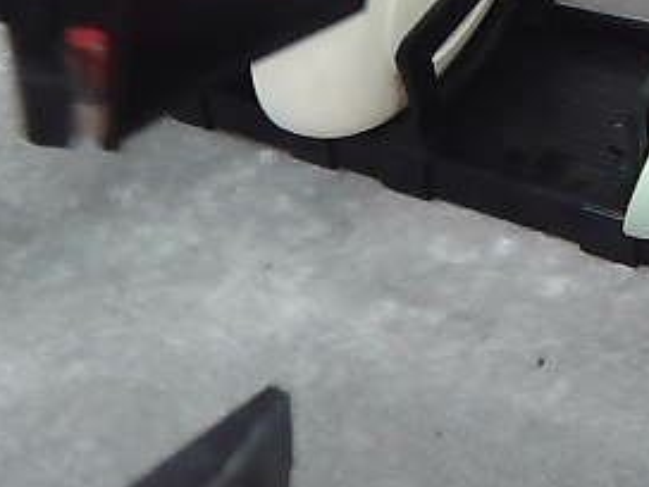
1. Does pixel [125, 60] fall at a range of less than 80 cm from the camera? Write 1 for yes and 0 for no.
1
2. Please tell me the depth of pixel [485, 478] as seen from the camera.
roughly 35.3 cm
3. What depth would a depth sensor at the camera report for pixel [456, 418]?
roughly 37.1 cm
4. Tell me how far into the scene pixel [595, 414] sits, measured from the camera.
roughly 35.5 cm
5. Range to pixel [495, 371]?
roughly 37.8 cm
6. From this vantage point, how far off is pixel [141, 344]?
roughly 43.4 cm
